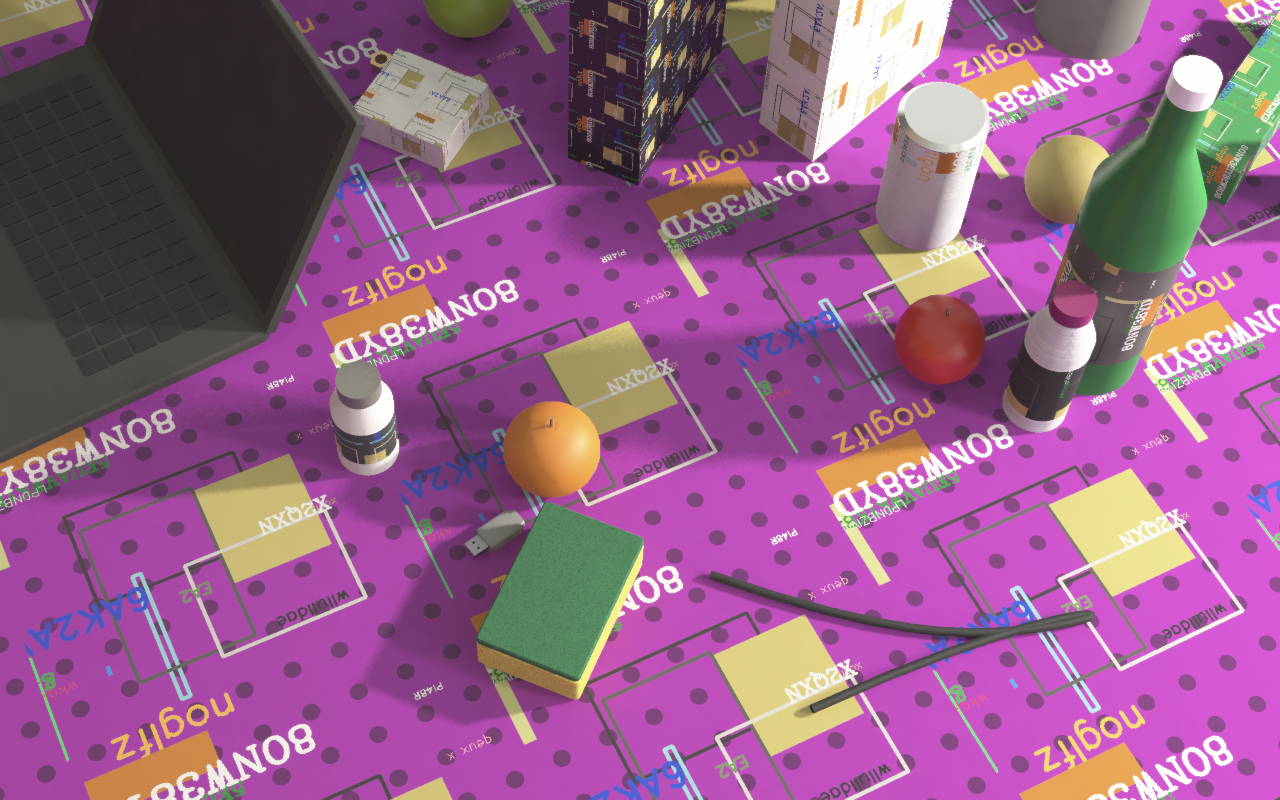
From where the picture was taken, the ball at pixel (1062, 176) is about 1.5 m away.
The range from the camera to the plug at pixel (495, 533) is 1.3 m.
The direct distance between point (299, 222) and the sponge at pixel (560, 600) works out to 0.3 m.
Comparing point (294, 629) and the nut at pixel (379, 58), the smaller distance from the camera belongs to point (294, 629).
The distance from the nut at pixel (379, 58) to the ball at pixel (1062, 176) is 0.5 m.
